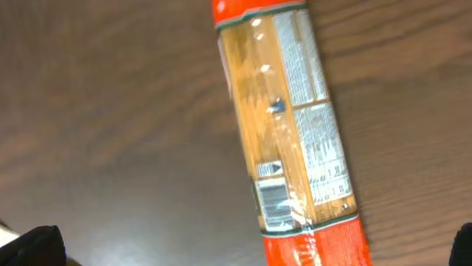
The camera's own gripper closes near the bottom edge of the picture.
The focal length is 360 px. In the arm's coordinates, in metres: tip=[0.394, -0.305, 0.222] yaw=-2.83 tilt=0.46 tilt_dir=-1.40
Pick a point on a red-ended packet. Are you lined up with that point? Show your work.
Red-ended packet: at (285, 139)
Where the gripper would land: (243, 172)
Error right in the picture: about 0.034 m
Error up in the picture: about 0.031 m
Picture right, in the arm's axes = (cos(yaw), sin(yaw)) = (cos(-2.83), sin(-2.83)) = (-0.952, -0.307)
Picture up, in the arm's axes = (-sin(yaw), cos(yaw)) = (0.307, -0.952)
Move = error right * picture right + error up * picture up = 0.034 * (-0.952, -0.307) + 0.031 * (0.307, -0.952) = (-0.023, -0.040) m
Goal = tip + move = (0.394, -0.305) + (-0.023, -0.040) = (0.371, -0.345) m
Length of the move = sqrt((-0.023)^2 + (-0.040)^2) = 0.046 m
Lined up (within 0.02 m)? 0.046 >= 0.02, so no
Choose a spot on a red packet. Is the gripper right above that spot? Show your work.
Red packet: at (285, 117)
Where the gripper would land: (243, 172)
Error right in the picture: about 0.033 m
Error up in the picture: about 0.048 m
Picture right, in the arm's axes = (cos(yaw), sin(yaw)) = (cos(-2.83), sin(-2.83)) = (-0.952, -0.307)
Picture up, in the arm's axes = (-sin(yaw), cos(yaw)) = (0.307, -0.952)
Move = error right * picture right + error up * picture up = 0.033 * (-0.952, -0.307) + 0.048 * (0.307, -0.952) = (-0.017, -0.056) m
Goal = tip + move = (0.394, -0.305) + (-0.017, -0.056) = (0.377, -0.361) m
Length of the move = sqrt((-0.017)^2 + (-0.056)^2) = 0.059 m
Lined up (within 0.02 m)? 0.059 >= 0.02, so no
